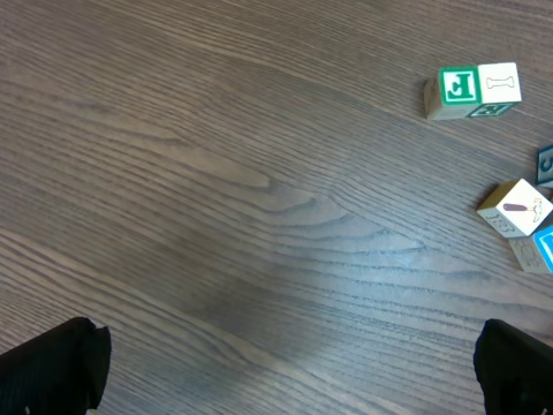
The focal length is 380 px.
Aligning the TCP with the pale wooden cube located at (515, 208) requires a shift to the right.
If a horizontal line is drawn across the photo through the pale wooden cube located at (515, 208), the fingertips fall below it.
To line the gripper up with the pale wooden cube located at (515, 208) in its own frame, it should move 17.0 centimetres to the right and 4.4 centimetres down.
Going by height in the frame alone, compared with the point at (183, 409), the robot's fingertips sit higher.
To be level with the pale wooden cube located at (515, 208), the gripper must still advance 16.8 centimetres.
